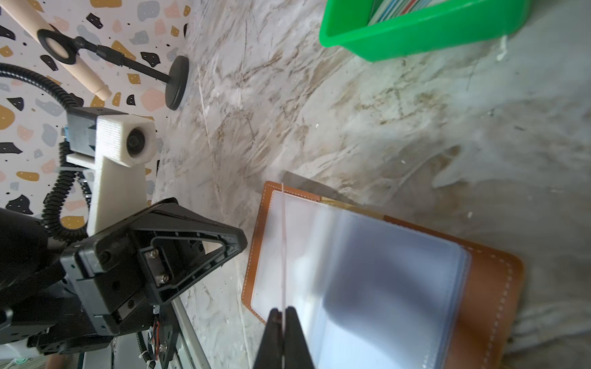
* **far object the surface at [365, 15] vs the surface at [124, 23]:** surface at [124, 23]
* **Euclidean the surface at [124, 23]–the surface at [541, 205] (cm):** 75.3
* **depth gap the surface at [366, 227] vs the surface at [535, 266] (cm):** 4.0
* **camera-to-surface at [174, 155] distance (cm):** 47.7
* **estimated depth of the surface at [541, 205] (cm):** 9.5
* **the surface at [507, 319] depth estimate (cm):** 9.2
